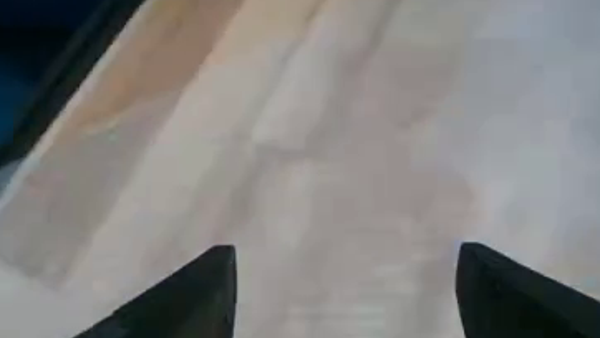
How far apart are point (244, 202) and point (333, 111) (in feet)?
0.24

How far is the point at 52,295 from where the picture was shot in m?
0.24

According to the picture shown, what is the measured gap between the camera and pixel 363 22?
0.32m

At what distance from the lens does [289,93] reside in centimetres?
29.6

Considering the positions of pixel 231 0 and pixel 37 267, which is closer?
pixel 37 267

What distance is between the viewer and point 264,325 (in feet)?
0.82

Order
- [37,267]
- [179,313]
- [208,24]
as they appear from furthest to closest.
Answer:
[208,24], [37,267], [179,313]

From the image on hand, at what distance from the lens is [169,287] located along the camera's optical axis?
8.1 centimetres

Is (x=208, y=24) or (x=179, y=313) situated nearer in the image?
(x=179, y=313)

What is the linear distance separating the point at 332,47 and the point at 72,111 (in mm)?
146

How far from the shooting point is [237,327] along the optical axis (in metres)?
0.25

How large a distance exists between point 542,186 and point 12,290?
0.27m

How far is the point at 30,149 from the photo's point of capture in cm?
26.5

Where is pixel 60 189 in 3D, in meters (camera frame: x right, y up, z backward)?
(-0.116, -0.010, -0.259)

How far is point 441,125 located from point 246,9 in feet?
0.43

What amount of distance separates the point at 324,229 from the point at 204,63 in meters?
0.11

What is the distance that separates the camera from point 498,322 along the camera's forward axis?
0.287 feet

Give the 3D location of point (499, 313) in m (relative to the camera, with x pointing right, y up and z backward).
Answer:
(0.033, -0.024, -0.087)

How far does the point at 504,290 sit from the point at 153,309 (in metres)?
0.05

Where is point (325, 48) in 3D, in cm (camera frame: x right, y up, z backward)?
(1.5, 6.9, -31.1)

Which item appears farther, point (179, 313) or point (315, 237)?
point (315, 237)

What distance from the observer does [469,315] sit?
0.325 feet

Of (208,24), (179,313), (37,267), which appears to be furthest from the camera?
(208,24)
